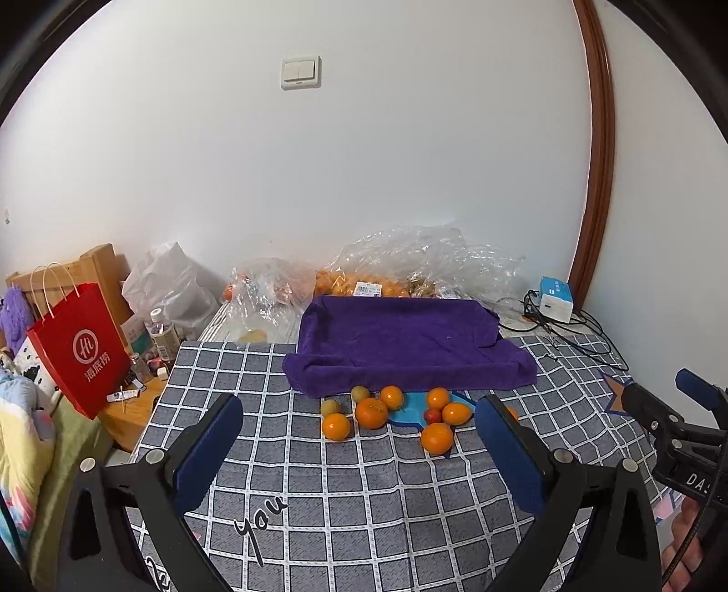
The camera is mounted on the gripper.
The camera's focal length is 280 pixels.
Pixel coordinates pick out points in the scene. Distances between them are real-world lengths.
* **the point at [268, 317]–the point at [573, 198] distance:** 83 cm
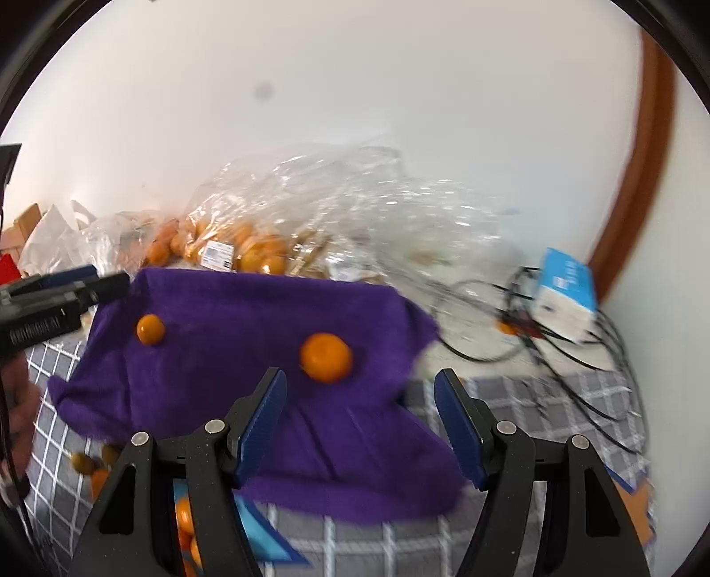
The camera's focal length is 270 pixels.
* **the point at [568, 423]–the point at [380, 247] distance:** 30 cm
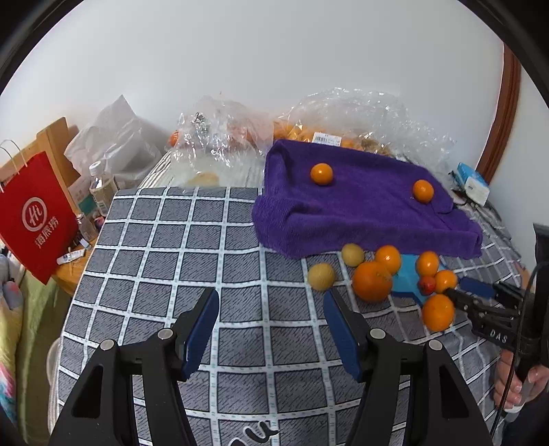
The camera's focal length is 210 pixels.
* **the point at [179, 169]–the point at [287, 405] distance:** 32 cm
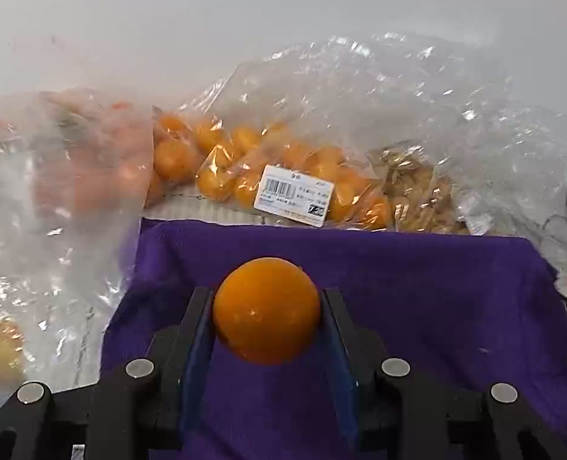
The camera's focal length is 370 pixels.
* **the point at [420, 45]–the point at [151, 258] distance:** 30 cm
